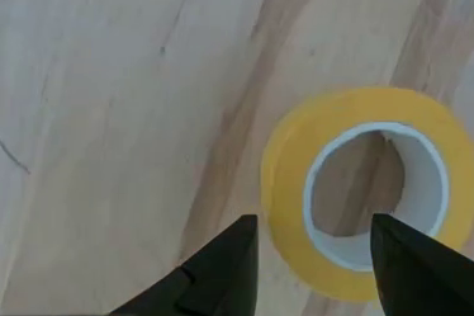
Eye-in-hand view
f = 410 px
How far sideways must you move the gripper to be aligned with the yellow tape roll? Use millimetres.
5 mm right
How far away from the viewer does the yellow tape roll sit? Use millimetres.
approximately 115 mm
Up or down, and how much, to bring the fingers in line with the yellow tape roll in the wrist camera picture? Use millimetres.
11 mm down
